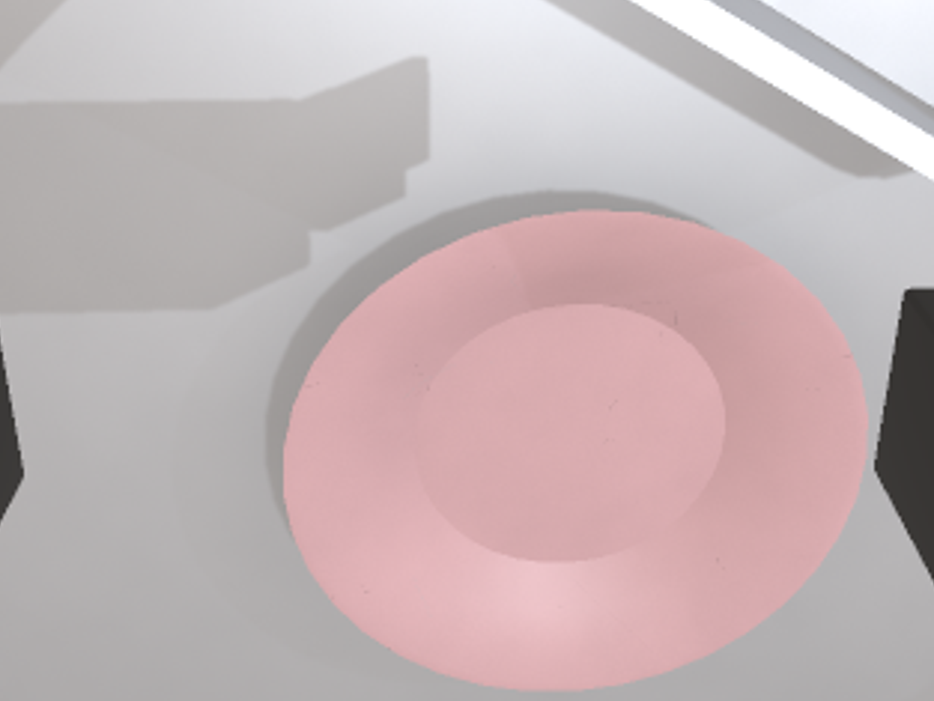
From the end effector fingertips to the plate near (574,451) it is 184 mm.
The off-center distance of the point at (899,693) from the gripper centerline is 130 mm right.
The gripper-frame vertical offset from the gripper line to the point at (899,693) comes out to 208 mm down.
